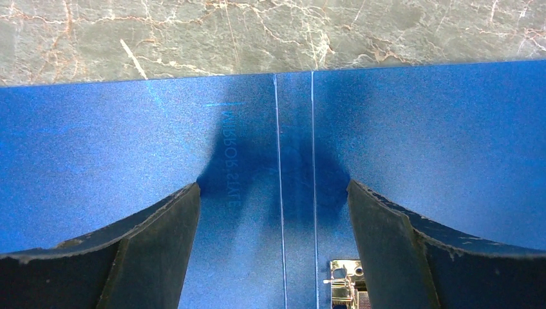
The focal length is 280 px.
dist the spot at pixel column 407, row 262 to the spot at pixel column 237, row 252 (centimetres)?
~9.5 cm

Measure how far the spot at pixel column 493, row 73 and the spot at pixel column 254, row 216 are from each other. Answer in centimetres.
~13.8 cm

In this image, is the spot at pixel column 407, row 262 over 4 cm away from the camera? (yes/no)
yes

